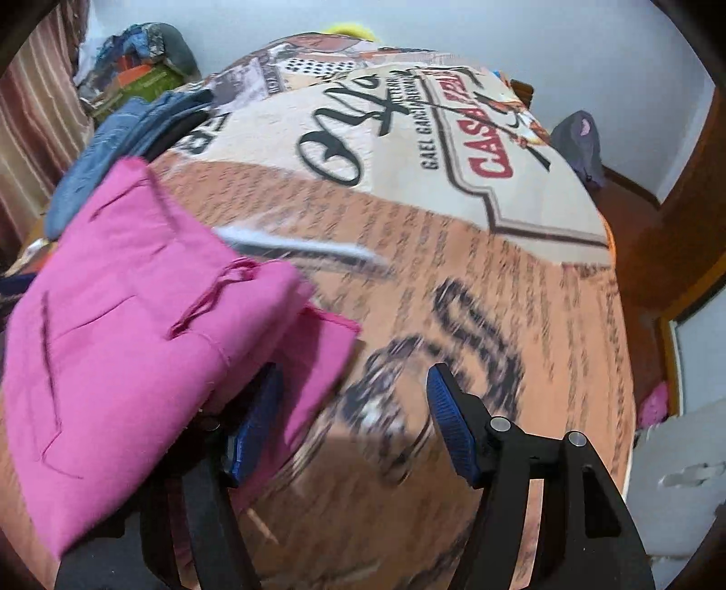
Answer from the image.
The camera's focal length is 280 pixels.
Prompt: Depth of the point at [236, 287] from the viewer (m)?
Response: 0.091 m

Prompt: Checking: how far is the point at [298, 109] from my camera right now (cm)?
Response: 20.2 cm

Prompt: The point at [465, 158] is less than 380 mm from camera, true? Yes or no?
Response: Yes

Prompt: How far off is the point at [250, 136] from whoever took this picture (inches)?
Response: 7.6 in

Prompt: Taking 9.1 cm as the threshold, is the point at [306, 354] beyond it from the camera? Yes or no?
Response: Yes

